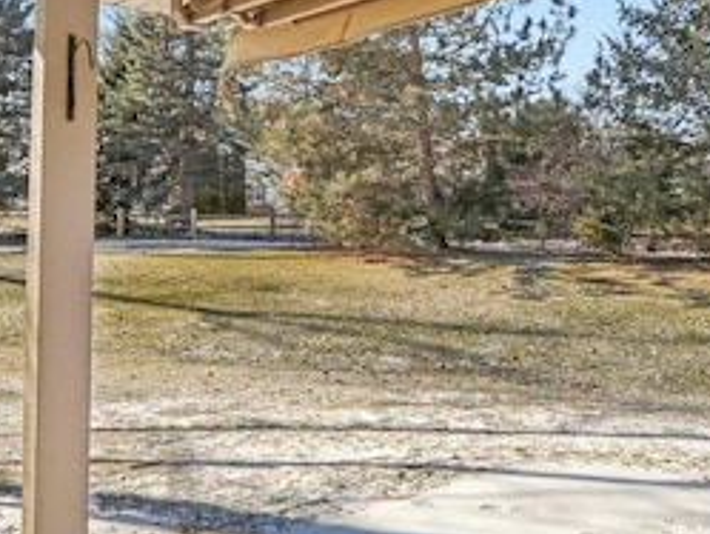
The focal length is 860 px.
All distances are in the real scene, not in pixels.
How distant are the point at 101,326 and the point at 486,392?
165 inches

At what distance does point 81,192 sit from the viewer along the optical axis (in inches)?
106

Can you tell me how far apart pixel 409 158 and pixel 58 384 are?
772 cm

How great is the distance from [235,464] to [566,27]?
7.06m

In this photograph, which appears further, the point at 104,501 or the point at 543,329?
the point at 543,329

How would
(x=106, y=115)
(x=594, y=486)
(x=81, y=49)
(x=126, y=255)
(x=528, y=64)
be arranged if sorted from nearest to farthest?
(x=81, y=49) < (x=594, y=486) < (x=528, y=64) < (x=126, y=255) < (x=106, y=115)

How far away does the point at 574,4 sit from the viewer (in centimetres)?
972

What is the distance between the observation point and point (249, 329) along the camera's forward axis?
878cm

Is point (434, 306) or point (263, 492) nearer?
point (263, 492)

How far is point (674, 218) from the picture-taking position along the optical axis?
8868 millimetres

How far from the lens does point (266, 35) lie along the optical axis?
10.6 ft

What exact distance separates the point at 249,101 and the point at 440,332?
4.25m

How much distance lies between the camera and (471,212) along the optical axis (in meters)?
10.0

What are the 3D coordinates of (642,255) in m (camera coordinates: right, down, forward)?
(3.24, -0.11, 9.28)

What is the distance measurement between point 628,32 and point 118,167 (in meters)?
8.65

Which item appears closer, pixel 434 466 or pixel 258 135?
pixel 434 466

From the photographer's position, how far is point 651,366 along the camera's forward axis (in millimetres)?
7067

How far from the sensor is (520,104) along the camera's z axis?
9694mm

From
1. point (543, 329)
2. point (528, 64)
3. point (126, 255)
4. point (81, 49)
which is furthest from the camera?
point (126, 255)

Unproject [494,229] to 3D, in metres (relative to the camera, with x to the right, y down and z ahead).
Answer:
(1.66, -0.44, 10.04)

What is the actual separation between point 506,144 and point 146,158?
696cm

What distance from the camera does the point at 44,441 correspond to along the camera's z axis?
273cm

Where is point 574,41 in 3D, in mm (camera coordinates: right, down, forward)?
(2572, -2664, 9695)
